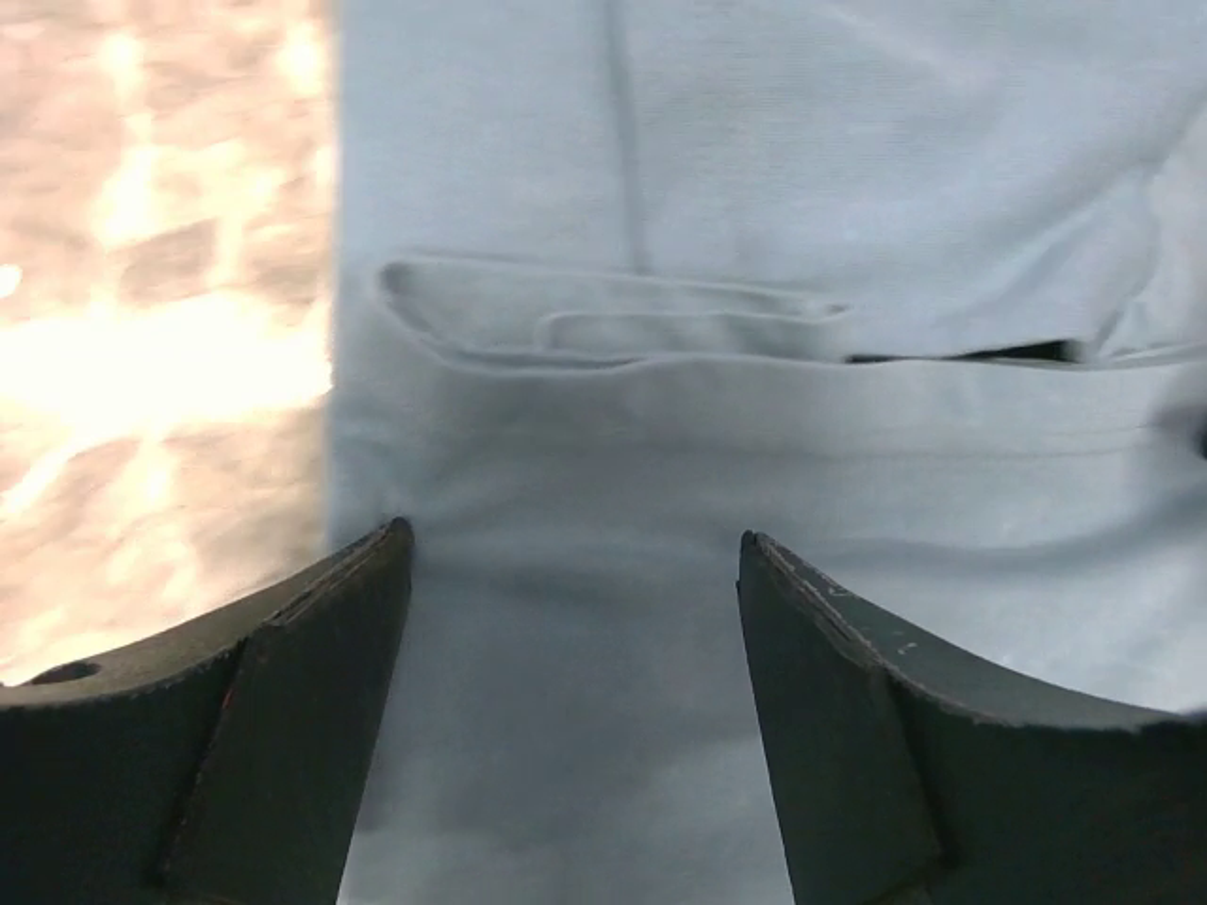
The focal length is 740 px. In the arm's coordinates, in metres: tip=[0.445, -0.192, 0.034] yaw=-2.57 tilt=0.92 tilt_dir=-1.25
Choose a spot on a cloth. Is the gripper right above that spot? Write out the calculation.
Cloth: pixel (634, 225)
Where the gripper would land: (553, 537)
Error right in the image ~ 0.018 m
Error up in the image ~ 0.070 m
Image right, in the arm's axes = (cos(yaw), sin(yaw)) = (cos(-2.57), sin(-2.57)) = (-0.841, -0.541)
Image up, in the arm's axes = (-sin(yaw), cos(yaw)) = (0.541, -0.841)
Move = error right * image right + error up * image up = 0.018 * (-0.841, -0.541) + 0.070 * (0.541, -0.841) = (0.023, -0.069) m
Target = tip + move = (0.445, -0.192) + (0.023, -0.069) = (0.468, -0.261) m
Distance to move = sqrt(0.023**2 + (-0.069)**2) = 0.073 m
Lined up (within 0.02 m)? 0.073 >= 0.02, so no
